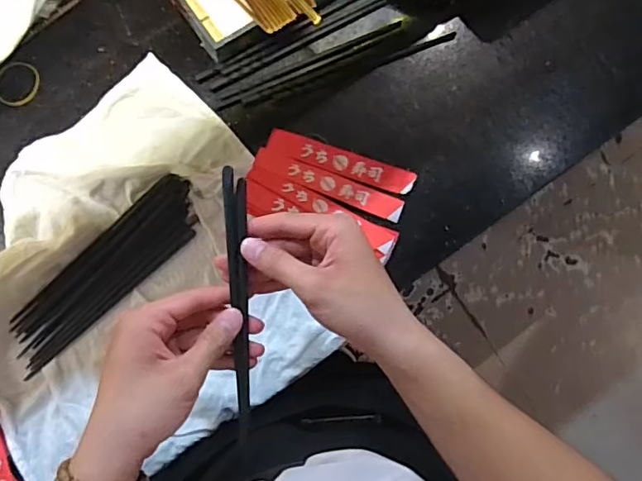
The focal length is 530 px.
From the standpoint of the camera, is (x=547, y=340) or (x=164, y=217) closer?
(x=164, y=217)

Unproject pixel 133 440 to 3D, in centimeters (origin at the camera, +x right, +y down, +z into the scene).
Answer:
(-11.5, 12.3, 32.3)

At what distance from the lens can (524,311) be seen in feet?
4.812

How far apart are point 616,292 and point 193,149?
1.395 meters

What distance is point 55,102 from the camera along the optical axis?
0.573 metres

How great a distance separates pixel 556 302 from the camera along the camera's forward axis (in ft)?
4.856

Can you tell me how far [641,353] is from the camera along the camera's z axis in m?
1.486

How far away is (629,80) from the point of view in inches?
24.86

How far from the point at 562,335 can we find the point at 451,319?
13.26 inches

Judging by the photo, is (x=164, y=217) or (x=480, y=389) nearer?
(x=480, y=389)

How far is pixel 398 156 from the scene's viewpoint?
604mm

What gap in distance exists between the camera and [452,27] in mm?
619

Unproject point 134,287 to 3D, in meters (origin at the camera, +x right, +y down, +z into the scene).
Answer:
(-0.193, 0.048, 0.544)

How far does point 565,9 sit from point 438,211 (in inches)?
11.65

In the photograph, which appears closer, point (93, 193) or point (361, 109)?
point (93, 193)

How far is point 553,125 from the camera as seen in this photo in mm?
621

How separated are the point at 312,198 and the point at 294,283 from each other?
0.216 meters

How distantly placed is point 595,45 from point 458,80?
0.578 ft

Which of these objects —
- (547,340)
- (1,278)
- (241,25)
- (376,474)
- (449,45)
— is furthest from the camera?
(547,340)

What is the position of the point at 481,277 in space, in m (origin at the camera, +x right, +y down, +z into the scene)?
(0.444, 0.102, 1.450)

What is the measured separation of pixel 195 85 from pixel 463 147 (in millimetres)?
311

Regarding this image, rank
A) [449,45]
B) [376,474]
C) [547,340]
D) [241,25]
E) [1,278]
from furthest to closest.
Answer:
[547,340], [449,45], [241,25], [1,278], [376,474]

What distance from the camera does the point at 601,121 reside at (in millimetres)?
625
